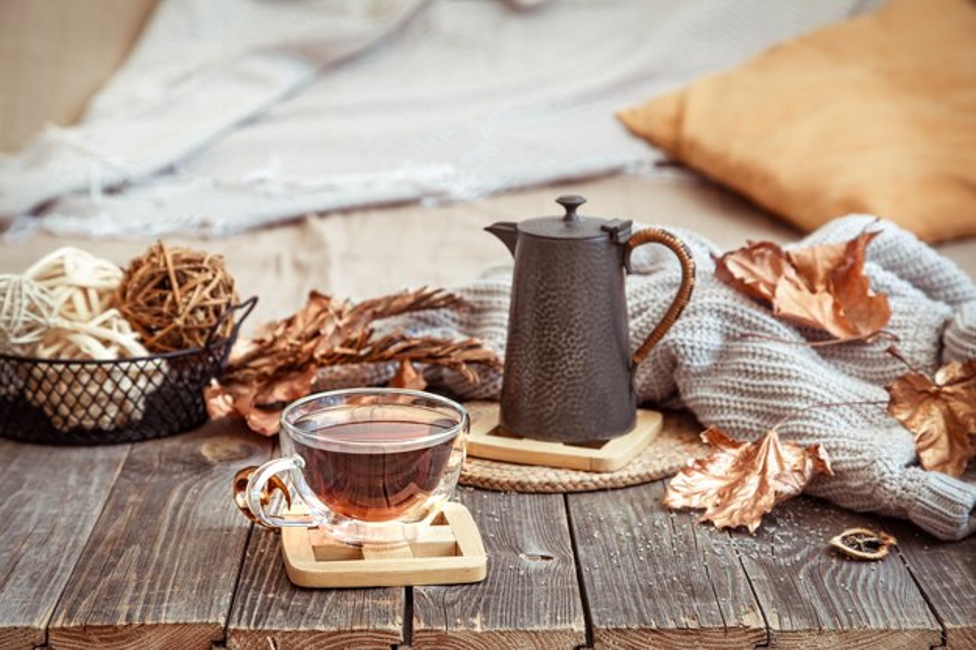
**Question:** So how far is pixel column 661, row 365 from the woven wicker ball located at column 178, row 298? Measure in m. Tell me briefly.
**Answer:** ~0.4 m

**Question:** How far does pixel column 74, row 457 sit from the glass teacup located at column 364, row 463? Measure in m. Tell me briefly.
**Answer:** It comes to 0.3 m.

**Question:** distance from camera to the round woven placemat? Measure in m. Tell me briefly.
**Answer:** The depth is 1.5 m.

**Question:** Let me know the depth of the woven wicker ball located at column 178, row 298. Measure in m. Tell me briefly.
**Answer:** Somewhere near 1.6 m.

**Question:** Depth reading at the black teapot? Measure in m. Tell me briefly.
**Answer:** I'd estimate 1.5 m.

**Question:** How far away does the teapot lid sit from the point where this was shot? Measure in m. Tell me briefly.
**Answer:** Close to 1.5 m.

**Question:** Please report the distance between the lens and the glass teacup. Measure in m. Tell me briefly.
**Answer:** It's about 1.3 m away.

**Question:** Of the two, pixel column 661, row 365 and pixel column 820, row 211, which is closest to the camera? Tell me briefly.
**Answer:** That would be pixel column 661, row 365.

